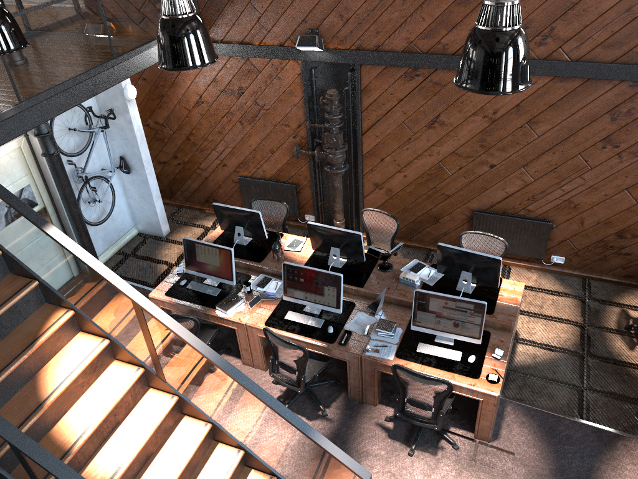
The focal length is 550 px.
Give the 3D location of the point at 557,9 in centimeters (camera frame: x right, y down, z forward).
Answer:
(256, -246, 591)

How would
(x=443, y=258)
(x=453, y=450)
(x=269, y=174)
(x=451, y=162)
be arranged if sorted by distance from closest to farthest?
(x=453, y=450) → (x=443, y=258) → (x=451, y=162) → (x=269, y=174)

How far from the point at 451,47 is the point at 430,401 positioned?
4.07 metres

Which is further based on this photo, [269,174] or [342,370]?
[269,174]

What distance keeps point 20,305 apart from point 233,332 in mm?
3290

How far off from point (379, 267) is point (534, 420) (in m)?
2.37

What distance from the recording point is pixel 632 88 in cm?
607

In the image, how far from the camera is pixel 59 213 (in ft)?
25.5

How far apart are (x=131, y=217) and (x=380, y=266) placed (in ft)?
14.7

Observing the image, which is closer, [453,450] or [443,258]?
[453,450]

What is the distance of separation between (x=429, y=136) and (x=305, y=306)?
9.30 feet

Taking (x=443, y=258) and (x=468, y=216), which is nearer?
(x=443, y=258)

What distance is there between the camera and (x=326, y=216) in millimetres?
8866

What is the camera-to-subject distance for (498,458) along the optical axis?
5403 millimetres

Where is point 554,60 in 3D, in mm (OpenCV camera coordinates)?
(2631, -1992, 6164)

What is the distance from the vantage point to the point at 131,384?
13.6 feet

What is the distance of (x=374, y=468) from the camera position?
541cm

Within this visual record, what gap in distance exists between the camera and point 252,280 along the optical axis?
6.76m

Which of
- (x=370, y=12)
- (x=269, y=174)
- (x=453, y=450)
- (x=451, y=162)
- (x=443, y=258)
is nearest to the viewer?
(x=453, y=450)

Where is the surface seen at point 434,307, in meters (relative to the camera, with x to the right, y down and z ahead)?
(1.17, 0.69, 5.57)

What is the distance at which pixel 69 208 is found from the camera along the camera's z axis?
7.34 meters

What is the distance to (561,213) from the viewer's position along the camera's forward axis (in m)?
7.19

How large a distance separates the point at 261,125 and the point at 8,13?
4.04 meters
